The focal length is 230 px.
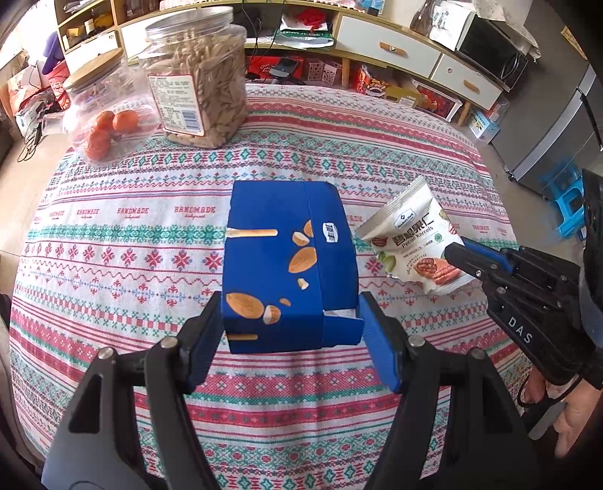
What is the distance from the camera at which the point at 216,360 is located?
0.147 meters

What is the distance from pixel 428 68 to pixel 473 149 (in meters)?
0.740

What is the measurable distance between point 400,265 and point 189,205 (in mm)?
199

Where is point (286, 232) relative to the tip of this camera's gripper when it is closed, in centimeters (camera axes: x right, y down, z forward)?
(-0.2, -3.7, -0.6)

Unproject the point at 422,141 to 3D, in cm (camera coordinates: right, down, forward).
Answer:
(20.3, -14.8, 29.4)

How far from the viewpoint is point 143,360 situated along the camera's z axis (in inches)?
2.46

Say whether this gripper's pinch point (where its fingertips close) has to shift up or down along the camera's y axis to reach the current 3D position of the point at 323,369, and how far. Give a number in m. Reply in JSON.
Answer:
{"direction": "down", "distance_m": 0.066}

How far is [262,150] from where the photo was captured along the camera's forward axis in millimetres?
233

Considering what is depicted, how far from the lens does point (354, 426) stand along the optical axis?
13.5 centimetres

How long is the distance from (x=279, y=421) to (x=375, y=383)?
0.082 meters

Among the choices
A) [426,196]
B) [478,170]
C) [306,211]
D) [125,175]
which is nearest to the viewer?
[306,211]

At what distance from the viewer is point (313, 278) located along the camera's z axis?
11.1cm

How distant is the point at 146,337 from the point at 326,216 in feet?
0.539

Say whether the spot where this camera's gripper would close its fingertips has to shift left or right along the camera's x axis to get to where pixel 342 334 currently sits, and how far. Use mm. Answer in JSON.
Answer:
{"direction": "right", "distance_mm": 25}

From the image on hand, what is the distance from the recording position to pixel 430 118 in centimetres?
33.3

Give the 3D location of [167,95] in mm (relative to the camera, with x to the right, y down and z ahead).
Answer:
(-121, -138, 171)

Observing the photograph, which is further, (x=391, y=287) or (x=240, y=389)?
(x=391, y=287)

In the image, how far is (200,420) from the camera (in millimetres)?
123

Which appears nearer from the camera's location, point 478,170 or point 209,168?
point 209,168

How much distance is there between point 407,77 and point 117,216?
4.224 ft

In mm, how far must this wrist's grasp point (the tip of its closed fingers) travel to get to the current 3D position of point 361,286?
85

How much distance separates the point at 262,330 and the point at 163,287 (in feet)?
0.371

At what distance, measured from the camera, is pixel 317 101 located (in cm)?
29.4

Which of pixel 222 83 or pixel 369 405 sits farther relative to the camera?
pixel 222 83

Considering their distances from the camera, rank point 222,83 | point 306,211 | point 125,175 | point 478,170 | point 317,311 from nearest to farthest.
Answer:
point 317,311
point 306,211
point 222,83
point 125,175
point 478,170

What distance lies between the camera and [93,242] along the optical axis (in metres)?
0.171

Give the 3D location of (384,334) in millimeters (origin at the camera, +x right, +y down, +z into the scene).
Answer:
(35, 37, 77)
